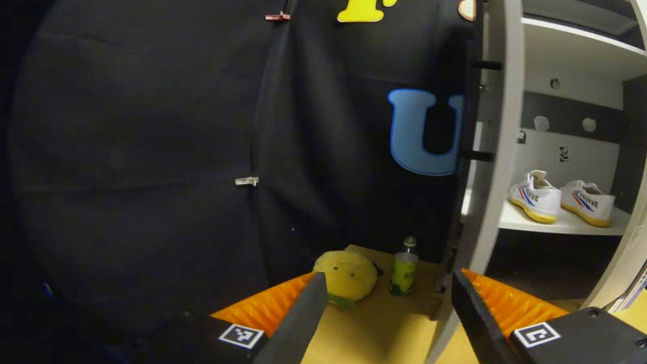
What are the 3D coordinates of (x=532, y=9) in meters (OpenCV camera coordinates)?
(0.537, -0.537, 0.367)

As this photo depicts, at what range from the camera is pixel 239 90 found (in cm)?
82.2

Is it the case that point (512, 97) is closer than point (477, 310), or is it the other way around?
point (477, 310)

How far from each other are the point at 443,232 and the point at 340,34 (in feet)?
2.923

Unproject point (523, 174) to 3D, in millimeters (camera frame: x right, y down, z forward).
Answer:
(544, -8, 554)

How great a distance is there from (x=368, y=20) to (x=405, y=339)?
110.0cm

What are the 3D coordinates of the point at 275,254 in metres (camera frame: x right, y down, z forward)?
(-0.214, 0.343, 1.035)

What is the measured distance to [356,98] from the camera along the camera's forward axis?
2.708ft

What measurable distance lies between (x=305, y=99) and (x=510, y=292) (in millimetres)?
910

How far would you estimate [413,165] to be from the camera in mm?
776

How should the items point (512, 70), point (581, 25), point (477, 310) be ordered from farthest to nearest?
point (581, 25) > point (512, 70) > point (477, 310)

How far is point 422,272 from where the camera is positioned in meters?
0.712

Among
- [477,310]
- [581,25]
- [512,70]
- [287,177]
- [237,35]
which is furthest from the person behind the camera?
[287,177]

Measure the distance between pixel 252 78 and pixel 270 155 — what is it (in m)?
0.331

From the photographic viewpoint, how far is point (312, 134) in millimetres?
916

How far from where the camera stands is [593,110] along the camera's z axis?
393 millimetres

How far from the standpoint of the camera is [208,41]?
65.0 centimetres

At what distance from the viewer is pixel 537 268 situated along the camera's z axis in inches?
18.13

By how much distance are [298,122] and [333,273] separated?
24.02 inches

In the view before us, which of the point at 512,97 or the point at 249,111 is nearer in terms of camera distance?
the point at 512,97

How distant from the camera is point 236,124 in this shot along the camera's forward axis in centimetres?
84.9

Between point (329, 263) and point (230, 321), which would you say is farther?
point (329, 263)

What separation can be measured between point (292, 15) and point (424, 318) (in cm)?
126.7
